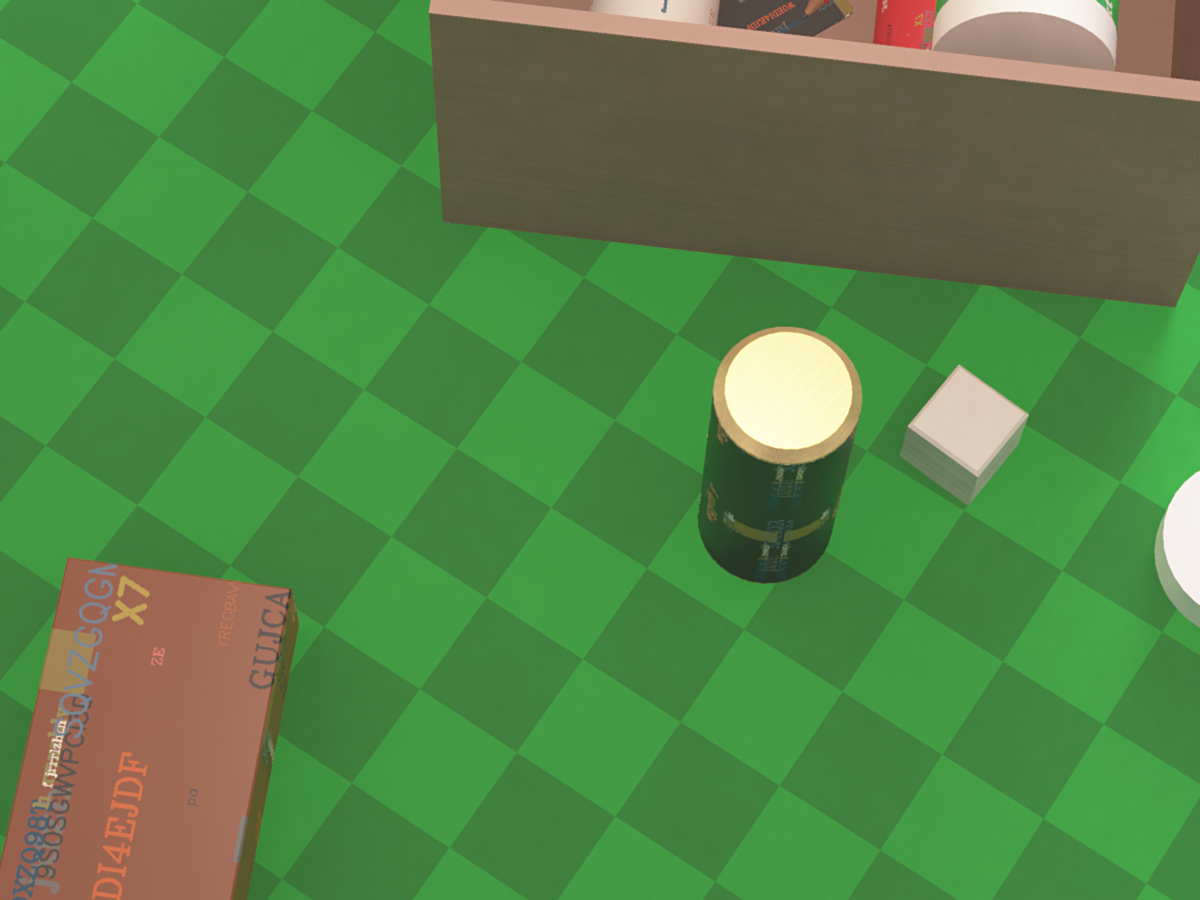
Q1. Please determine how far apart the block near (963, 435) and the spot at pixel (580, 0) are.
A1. 26 centimetres

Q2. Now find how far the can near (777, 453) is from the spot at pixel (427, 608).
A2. 18 centimetres

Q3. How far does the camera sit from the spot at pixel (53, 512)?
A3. 125 centimetres

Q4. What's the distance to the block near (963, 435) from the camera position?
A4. 123 centimetres

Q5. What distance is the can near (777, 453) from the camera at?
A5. 112 centimetres

